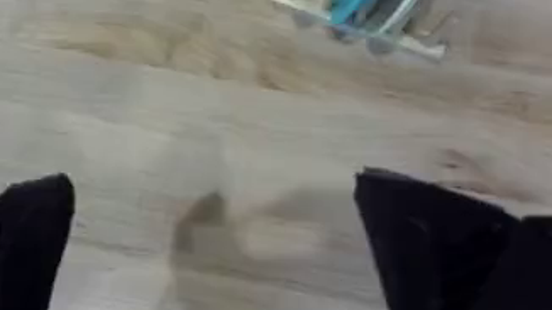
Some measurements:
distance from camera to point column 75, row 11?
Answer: 44.6 cm.
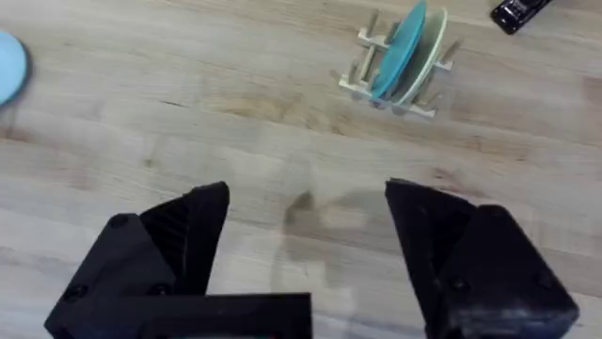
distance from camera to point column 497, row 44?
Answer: 45.6 cm.
